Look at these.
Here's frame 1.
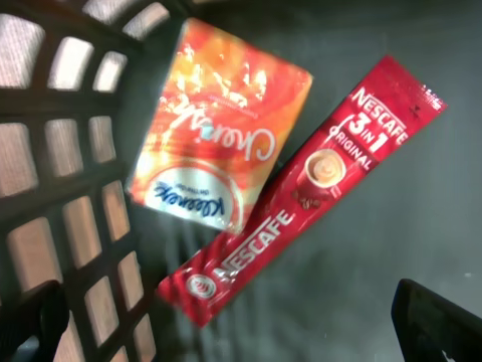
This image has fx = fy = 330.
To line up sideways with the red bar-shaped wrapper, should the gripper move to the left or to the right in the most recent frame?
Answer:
Right.
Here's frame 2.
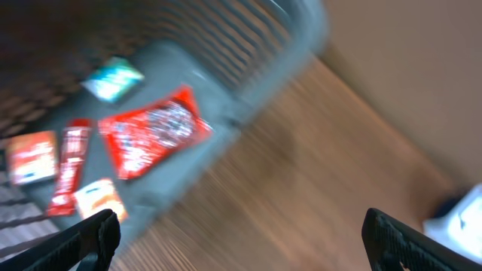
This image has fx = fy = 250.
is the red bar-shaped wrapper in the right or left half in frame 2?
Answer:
Left.
